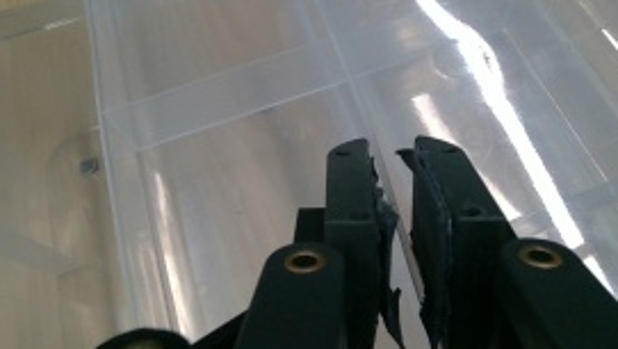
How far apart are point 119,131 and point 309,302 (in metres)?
0.314

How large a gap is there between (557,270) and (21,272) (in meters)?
0.323

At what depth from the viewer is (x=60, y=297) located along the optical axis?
0.301m

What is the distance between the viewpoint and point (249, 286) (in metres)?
0.291

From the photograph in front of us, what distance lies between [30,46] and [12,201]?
0.421 feet

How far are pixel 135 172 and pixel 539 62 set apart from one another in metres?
0.283

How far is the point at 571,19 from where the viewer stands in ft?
1.128

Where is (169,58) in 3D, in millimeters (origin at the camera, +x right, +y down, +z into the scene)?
(-101, -86, 368)

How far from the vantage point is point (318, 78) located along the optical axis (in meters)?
0.346

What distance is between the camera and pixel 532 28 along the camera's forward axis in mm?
344

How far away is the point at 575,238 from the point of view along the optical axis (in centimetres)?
27.9

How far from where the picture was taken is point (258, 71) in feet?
1.161

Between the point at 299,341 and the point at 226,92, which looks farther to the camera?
the point at 226,92

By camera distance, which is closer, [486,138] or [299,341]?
[299,341]

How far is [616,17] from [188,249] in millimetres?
340

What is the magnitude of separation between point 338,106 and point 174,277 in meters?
0.148

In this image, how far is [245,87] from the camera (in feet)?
1.146

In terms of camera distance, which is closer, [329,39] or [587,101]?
[587,101]

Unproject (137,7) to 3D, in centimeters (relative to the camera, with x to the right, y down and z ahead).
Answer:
(-13.3, -13.1, 39.3)

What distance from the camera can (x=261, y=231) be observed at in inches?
11.93

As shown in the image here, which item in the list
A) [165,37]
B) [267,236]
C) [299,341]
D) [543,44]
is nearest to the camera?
[299,341]

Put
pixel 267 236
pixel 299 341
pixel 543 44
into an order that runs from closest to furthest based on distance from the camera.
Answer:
pixel 299 341, pixel 267 236, pixel 543 44

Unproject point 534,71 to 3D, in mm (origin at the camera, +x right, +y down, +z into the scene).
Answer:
(157, -71, 329)
